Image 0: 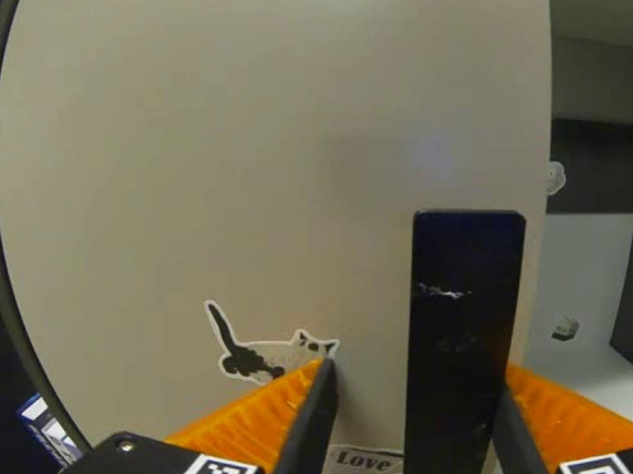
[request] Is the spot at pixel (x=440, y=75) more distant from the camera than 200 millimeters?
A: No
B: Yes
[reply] A: No
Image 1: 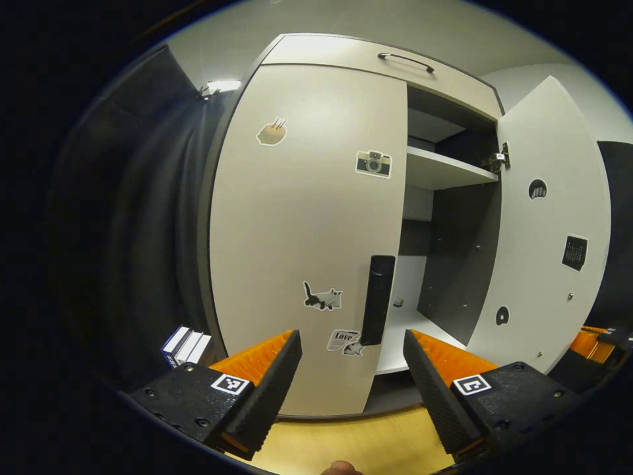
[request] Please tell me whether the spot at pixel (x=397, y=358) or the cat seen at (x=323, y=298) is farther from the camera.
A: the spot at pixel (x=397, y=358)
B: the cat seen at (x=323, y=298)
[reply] A: the spot at pixel (x=397, y=358)
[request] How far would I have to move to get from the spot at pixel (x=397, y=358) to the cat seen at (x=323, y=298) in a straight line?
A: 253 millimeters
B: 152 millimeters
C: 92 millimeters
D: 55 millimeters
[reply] A: 253 millimeters
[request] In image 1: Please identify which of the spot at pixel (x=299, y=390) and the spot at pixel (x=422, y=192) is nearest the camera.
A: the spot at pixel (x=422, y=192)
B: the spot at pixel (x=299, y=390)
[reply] B: the spot at pixel (x=299, y=390)
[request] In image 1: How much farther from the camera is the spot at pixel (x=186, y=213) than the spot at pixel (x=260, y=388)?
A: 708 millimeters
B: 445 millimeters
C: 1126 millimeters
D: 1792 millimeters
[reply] A: 708 millimeters
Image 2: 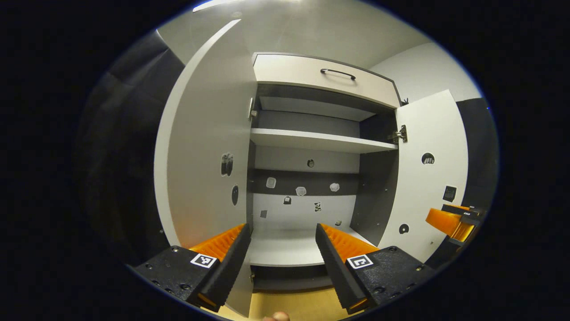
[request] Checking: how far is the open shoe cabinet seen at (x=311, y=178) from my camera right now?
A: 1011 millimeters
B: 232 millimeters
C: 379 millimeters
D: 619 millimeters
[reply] D: 619 millimeters
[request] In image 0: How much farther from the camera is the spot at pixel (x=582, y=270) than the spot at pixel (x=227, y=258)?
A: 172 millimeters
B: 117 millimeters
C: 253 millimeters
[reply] C: 253 millimeters
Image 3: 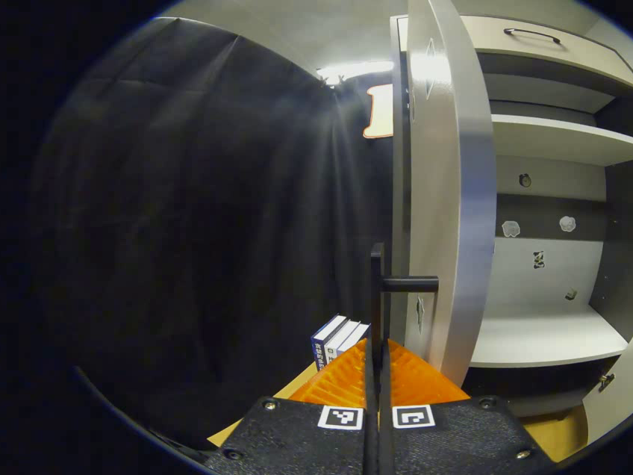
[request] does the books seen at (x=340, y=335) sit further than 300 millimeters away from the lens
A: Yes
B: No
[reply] A: Yes
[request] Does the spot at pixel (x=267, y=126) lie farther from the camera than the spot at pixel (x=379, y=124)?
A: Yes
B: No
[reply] B: No
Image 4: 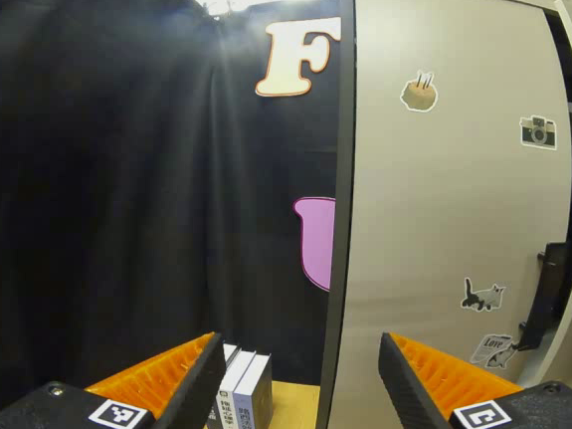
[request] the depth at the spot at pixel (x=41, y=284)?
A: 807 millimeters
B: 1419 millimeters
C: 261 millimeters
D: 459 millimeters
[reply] D: 459 millimeters
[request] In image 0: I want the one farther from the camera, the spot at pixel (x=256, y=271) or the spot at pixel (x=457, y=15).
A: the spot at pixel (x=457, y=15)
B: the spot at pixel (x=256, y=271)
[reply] B: the spot at pixel (x=256, y=271)
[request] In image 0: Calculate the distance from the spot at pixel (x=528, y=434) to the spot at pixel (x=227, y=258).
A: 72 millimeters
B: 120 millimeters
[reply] B: 120 millimeters
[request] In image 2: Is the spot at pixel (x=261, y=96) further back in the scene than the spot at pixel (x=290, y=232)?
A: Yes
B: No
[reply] B: No
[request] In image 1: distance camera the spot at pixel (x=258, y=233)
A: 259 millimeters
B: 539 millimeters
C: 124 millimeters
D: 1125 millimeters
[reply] A: 259 millimeters
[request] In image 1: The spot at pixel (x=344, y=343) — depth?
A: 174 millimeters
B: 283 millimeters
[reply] B: 283 millimeters
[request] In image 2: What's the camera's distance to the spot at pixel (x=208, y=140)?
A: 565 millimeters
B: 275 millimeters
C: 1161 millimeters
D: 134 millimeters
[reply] D: 134 millimeters
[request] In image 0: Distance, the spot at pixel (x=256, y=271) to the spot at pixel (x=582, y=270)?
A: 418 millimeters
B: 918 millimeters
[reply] A: 418 millimeters
